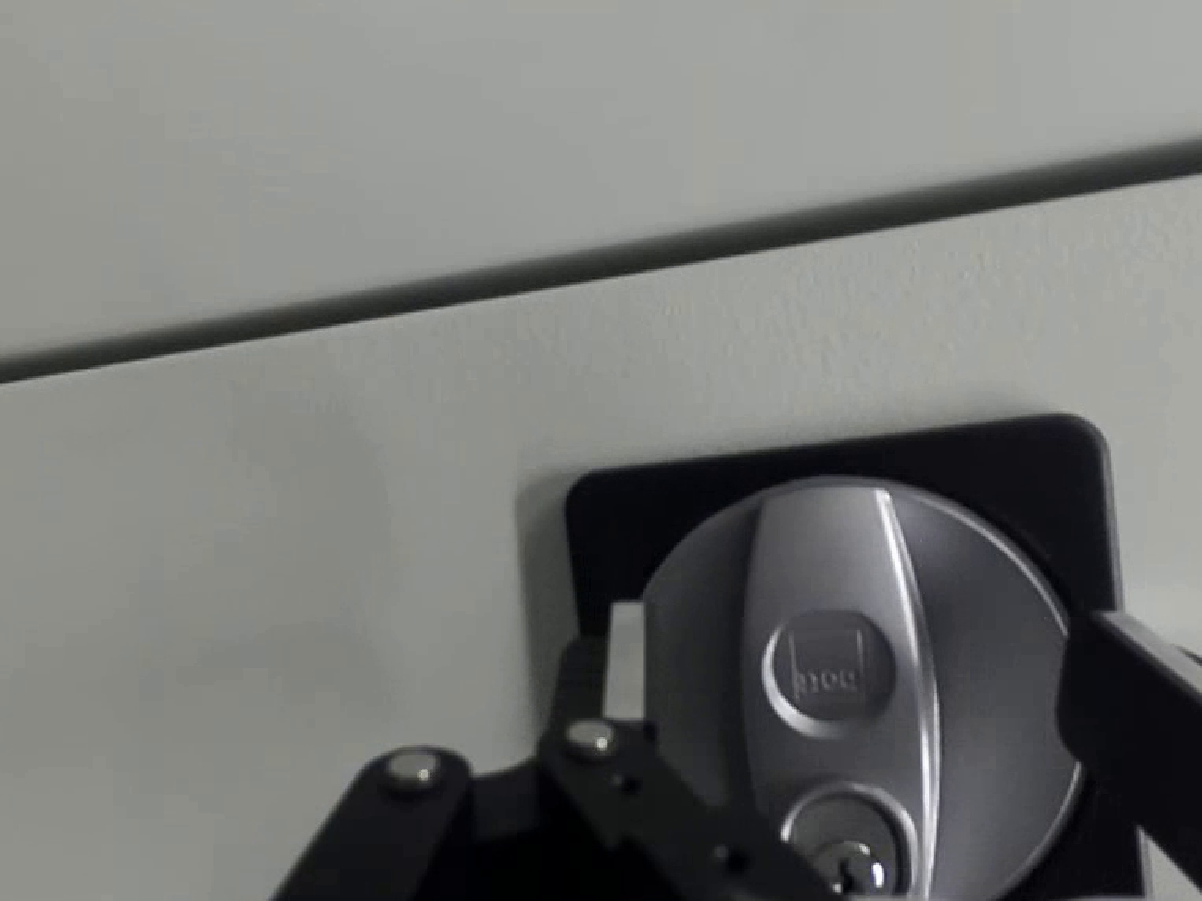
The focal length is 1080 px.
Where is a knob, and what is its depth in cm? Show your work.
Location: (865, 689)
Edges: (656, 569), (1080, 781)
Apparent size = √((1080 − 656)² + (781 − 569)²) = 474 px
Real size ≈ 7.3 cm
Distance = focal length × real size ÷ apparent size = 1080 × 7.3 ÷ 474 = 16.6 cm
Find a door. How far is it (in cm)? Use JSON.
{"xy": [134, 673], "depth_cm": 21.7}
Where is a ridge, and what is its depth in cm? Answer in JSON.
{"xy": [826, 766], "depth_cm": 16.5}
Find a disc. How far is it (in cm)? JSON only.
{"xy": [999, 641], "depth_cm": 16.4}
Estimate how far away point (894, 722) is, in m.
0.163
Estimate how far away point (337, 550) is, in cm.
20.3
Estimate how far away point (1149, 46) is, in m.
0.164
